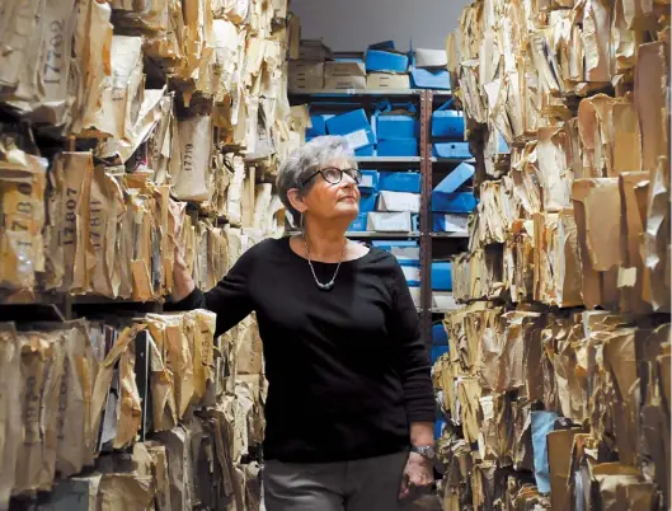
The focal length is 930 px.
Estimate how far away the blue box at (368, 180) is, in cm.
600.4
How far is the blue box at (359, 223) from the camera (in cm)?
608.2
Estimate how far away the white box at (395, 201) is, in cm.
602.7
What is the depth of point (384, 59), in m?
6.168
